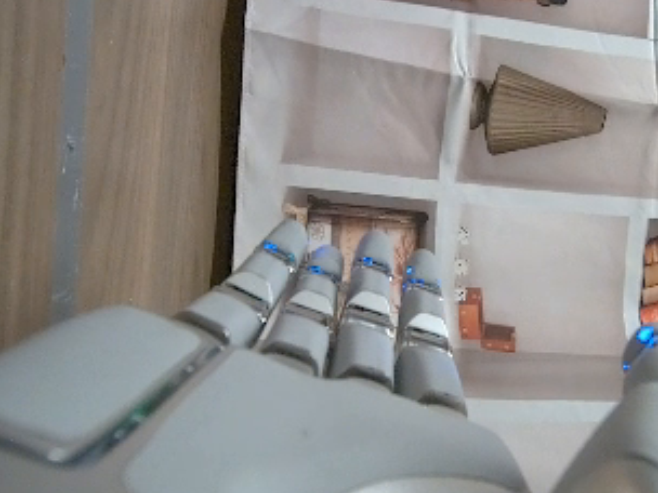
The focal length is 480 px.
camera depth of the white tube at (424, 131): no white tube visible
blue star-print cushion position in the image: not in this picture
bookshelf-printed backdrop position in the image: (622, 122)
